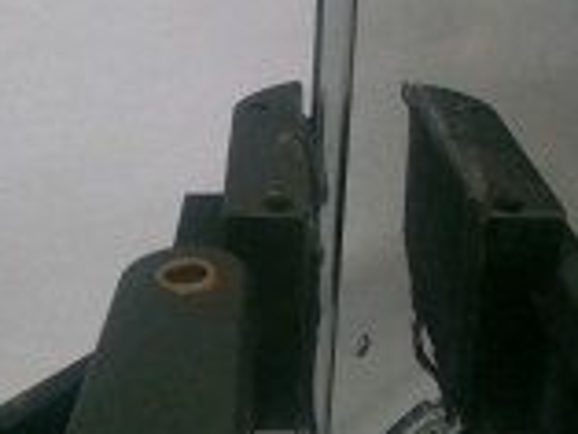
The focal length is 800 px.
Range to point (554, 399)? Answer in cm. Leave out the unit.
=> 7.7
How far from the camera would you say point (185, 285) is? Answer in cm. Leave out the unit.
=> 7.3
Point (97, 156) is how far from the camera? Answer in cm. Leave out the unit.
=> 18.8
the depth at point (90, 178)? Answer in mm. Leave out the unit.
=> 183
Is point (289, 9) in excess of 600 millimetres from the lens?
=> no
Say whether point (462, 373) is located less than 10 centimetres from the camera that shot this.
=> yes
